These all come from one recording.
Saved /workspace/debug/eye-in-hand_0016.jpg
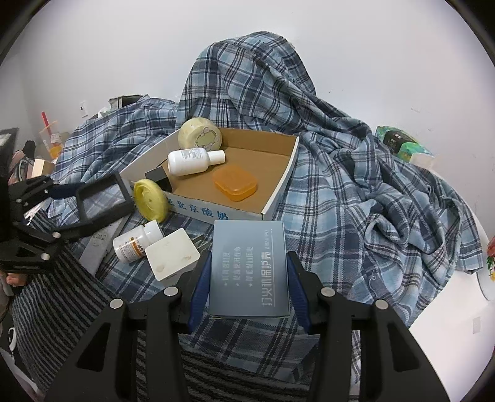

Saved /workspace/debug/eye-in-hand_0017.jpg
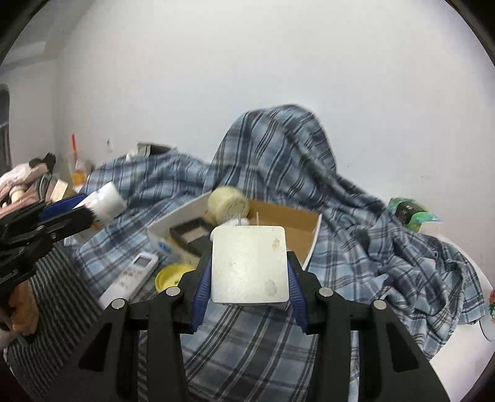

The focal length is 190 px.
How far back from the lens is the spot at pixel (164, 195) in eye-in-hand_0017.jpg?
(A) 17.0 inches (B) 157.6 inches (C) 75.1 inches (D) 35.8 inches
(A)

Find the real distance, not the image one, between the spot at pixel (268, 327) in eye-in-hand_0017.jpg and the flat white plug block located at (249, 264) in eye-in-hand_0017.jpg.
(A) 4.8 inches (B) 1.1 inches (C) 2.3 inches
(A)

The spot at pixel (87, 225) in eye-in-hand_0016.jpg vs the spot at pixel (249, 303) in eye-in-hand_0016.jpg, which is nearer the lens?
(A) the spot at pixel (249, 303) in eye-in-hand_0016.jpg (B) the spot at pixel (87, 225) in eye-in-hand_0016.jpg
(A)

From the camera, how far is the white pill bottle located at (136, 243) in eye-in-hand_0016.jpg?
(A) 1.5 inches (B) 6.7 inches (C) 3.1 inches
(B)

